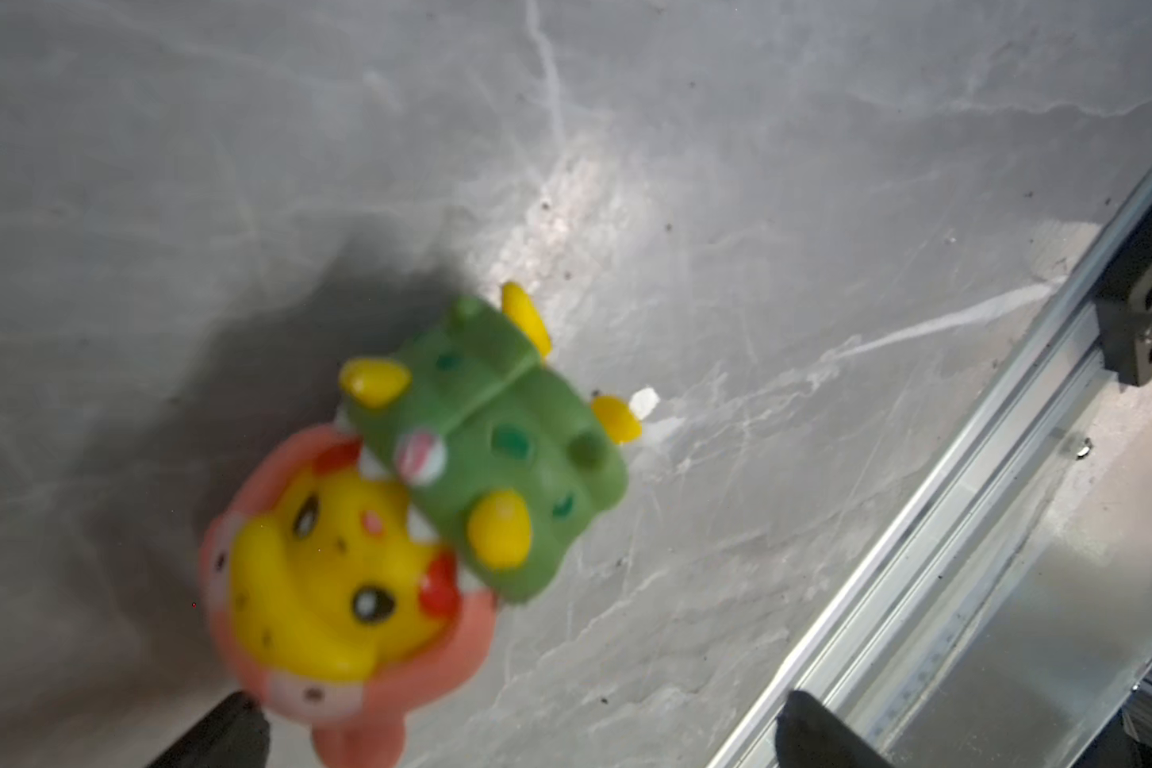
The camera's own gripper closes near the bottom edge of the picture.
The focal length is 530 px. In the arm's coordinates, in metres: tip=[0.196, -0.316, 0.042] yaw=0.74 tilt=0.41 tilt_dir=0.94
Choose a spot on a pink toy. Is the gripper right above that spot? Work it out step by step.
Pink toy: at (355, 544)
Where the gripper would land: (462, 610)
Gap right in the image ~ -0.023 m
Gap up in the image ~ 0.044 m
Image right, in the arm's axes = (cos(yaw), sin(yaw)) = (cos(0.74), sin(0.74)) = (0.738, 0.674)
Image up, in the arm's axes = (-sin(yaw), cos(yaw)) = (-0.674, 0.738)
Move = gap right * image right + gap up * image up = -0.023 * (0.738, 0.674) + 0.044 * (-0.674, 0.738) = (-0.047, 0.017) m
Target = tip + move = (0.196, -0.316) + (-0.047, 0.017) = (0.149, -0.299) m
Length of the move = sqrt((-0.047)**2 + 0.017**2) = 0.050 m
Lined up (within 0.02 m)? 0.050 >= 0.02, so no
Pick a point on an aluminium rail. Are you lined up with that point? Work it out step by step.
Aluminium rail: at (935, 528)
Where the gripper would land: (462, 610)
Gap right in the image ~ 0.193 m
Gap up in the image ~ -0.033 m, ignoring height (the point only appears above the landing spot because of the viewpoint)
Image right, in the arm's axes = (cos(yaw), sin(yaw)) = (cos(0.74), sin(0.74)) = (0.738, 0.674)
Image up, in the arm's axes = (-sin(yaw), cos(yaw)) = (-0.674, 0.738)
Move = gap right * image right + gap up * image up = 0.193 * (0.738, 0.674) + (-0.033) * (-0.674, 0.738) = (0.165, 0.106) m
Target = tip + move = (0.196, -0.316) + (0.165, 0.106) = (0.361, -0.210) m
Length of the move = sqrt(0.165**2 + 0.106**2) = 0.196 m
Lined up (within 0.02 m)? 0.196 >= 0.02, so no
